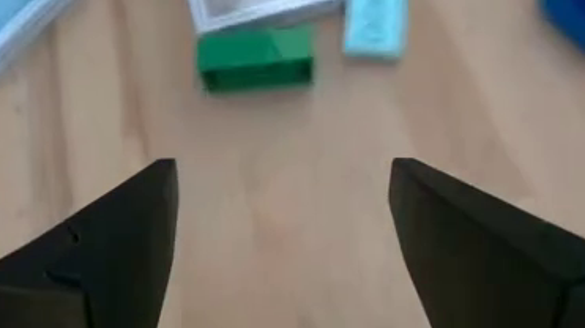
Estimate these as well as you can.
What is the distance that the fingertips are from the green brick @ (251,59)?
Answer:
167 mm in a straight line.
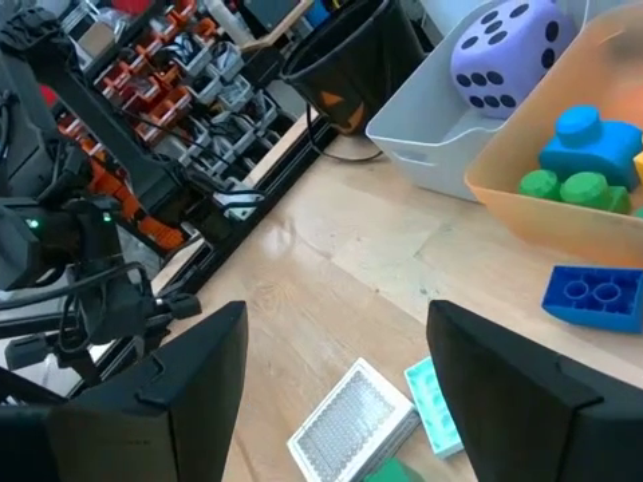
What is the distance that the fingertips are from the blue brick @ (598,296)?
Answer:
224 mm in a straight line.
